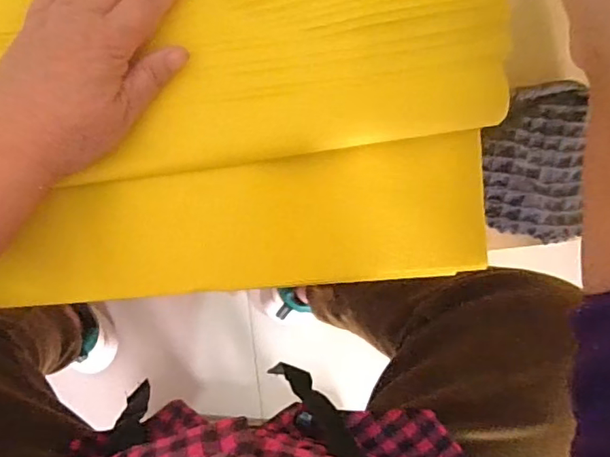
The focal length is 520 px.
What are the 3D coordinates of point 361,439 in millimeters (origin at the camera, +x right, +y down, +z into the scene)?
(44, 176, 432)

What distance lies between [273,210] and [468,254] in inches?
5.21

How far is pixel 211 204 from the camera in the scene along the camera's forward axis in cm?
32.2

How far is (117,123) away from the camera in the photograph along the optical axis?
283 mm

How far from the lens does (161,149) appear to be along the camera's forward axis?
309 mm

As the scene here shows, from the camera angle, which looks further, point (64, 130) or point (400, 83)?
point (400, 83)

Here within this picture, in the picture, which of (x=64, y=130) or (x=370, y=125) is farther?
(x=370, y=125)

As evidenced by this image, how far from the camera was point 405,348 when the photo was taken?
0.513 m

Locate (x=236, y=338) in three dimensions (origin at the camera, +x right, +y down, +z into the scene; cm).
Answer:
(-11.3, 17.5, 81.0)

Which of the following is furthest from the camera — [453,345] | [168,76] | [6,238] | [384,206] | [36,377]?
[453,345]

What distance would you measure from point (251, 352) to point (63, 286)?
0.540m

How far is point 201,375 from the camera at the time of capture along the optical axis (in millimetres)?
793

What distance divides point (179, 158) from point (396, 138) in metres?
0.134

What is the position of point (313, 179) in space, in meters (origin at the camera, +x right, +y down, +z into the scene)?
(0.003, -0.030, 0.332)

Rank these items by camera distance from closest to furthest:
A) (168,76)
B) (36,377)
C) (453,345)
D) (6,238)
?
(6,238) → (168,76) → (36,377) → (453,345)

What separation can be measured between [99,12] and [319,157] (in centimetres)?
15.0

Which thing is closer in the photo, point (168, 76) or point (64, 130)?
point (64, 130)

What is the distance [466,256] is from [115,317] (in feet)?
1.907

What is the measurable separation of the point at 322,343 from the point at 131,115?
1.951 feet

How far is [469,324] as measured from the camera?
47.1 cm

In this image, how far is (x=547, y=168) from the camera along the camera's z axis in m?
0.438

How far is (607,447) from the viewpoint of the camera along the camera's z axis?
0.288m

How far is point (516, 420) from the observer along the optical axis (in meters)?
0.427
